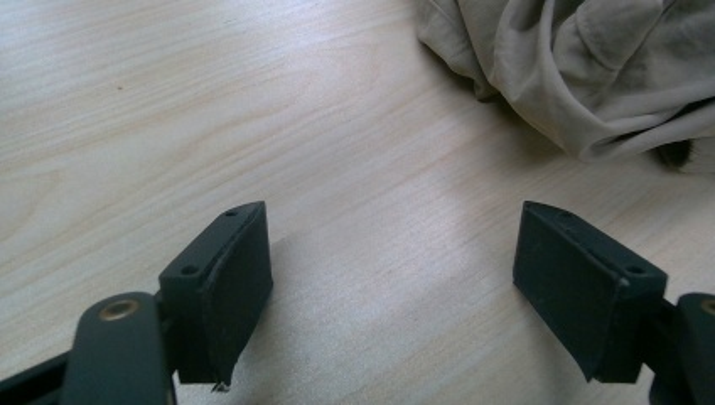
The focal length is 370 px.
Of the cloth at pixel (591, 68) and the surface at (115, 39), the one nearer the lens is the cloth at pixel (591, 68).
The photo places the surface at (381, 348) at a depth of ten centimetres.
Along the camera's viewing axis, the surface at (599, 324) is seven centimetres out.
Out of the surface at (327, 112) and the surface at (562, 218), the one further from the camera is the surface at (327, 112).
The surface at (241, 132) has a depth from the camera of fourteen centimetres.
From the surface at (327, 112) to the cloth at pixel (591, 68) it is nine centimetres.
